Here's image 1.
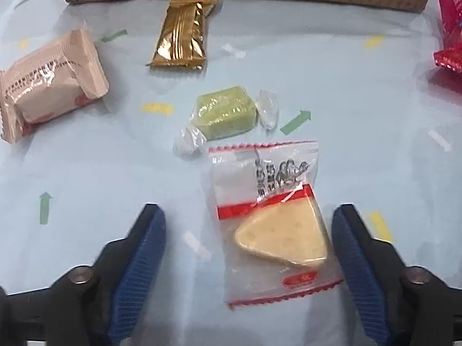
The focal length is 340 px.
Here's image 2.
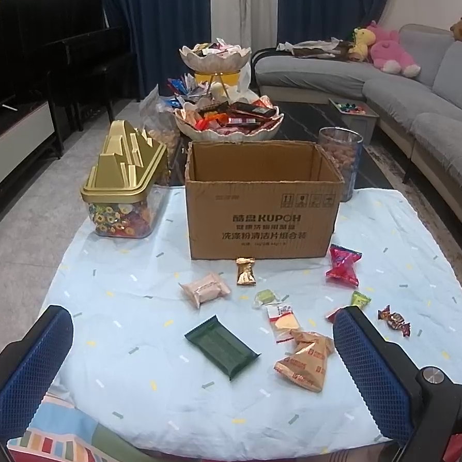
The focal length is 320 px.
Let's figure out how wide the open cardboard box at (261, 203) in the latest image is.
23.0 cm.

